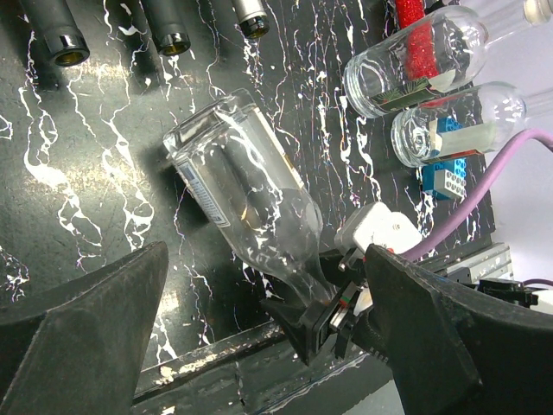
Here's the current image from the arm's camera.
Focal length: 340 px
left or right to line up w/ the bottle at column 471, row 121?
Right
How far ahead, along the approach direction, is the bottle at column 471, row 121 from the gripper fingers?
0.289 m
